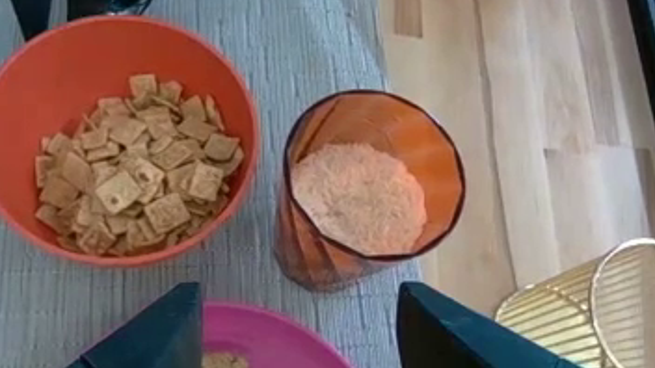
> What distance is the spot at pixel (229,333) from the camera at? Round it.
I'd estimate 34 centimetres.
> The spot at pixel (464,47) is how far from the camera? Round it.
I'd say 49 centimetres.
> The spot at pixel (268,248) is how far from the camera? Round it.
Close to 38 centimetres.
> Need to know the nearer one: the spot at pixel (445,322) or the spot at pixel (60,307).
The spot at pixel (445,322) is in front.
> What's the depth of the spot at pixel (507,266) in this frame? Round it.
Roughly 42 centimetres from the viewpoint.
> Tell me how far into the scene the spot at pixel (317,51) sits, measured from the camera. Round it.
The camera is 45 centimetres from the spot at pixel (317,51).
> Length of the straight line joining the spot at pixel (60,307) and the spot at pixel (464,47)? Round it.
35 centimetres or so.
